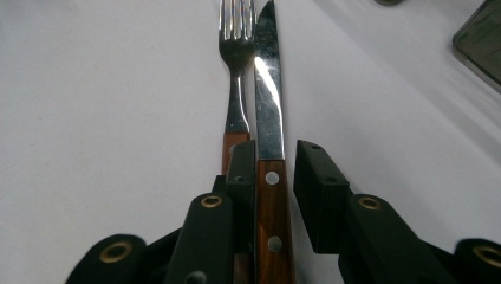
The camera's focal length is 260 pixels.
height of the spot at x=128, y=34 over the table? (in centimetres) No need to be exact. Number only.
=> 0
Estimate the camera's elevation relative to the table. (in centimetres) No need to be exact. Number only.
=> 12
